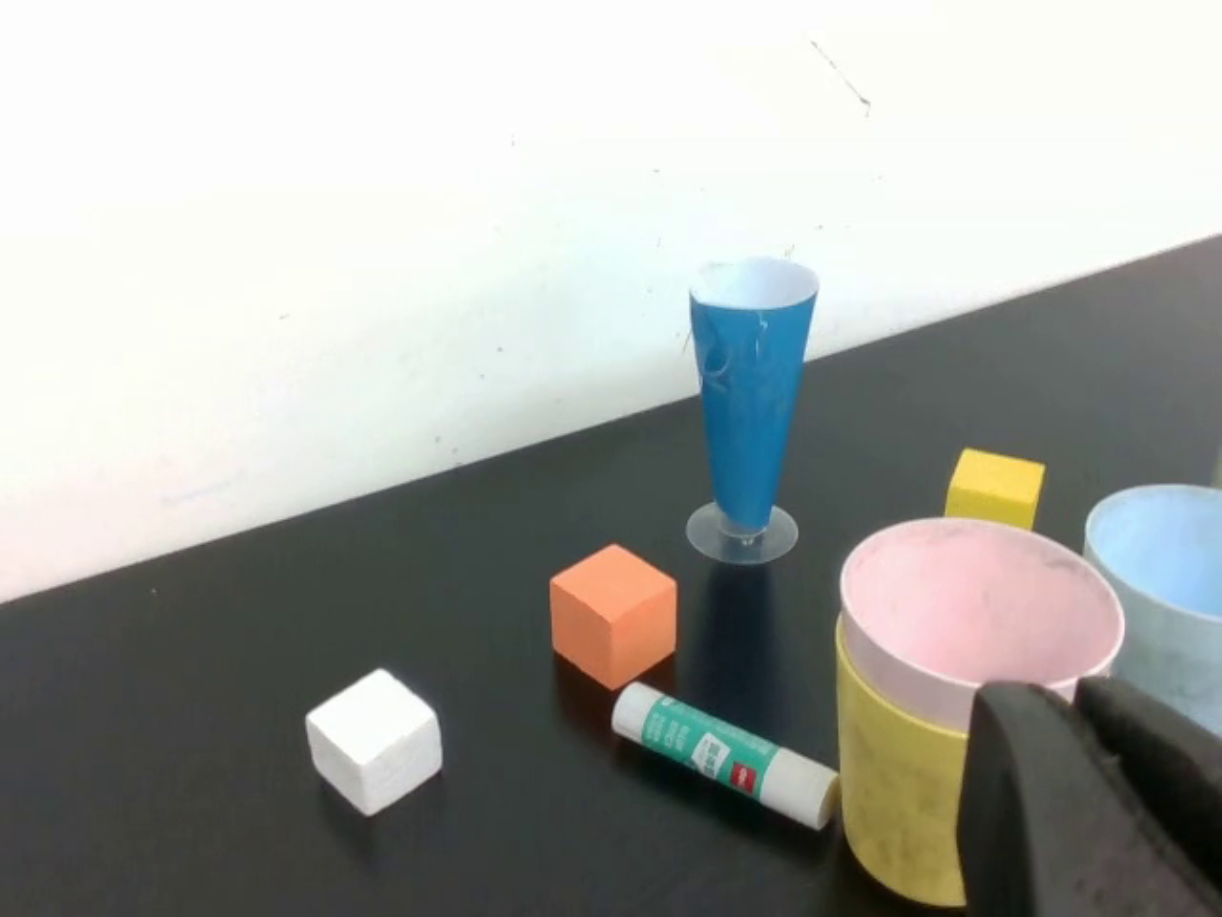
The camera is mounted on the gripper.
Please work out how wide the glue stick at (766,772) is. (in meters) 0.019
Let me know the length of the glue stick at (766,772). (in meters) 0.086
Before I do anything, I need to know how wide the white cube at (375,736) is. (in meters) 0.045
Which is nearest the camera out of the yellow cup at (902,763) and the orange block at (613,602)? yellow cup
